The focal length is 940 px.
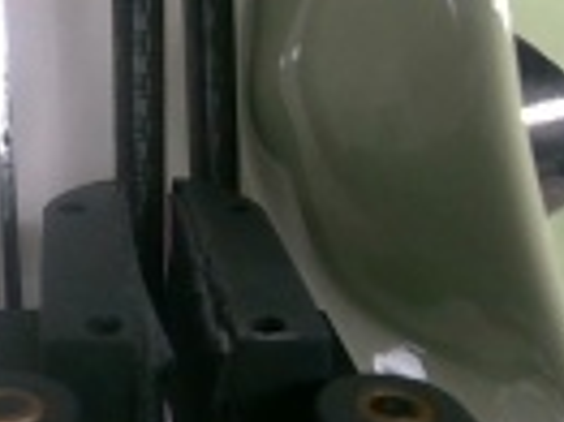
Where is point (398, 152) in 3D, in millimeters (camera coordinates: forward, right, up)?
(90, 10, 5)

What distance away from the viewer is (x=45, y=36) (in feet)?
0.40

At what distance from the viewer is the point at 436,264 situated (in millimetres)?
92

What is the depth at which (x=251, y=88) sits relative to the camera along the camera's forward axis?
9.5 centimetres

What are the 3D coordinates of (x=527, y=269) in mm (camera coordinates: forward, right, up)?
(81, 19, -5)

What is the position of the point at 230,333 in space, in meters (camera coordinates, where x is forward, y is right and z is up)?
(0.080, -0.005, -0.010)

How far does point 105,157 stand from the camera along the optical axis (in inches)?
4.85

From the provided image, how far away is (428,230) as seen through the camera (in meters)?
0.09

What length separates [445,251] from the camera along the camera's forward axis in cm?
9.0

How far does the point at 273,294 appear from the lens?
8.4 cm

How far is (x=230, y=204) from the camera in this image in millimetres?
98

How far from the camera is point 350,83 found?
0.10 m
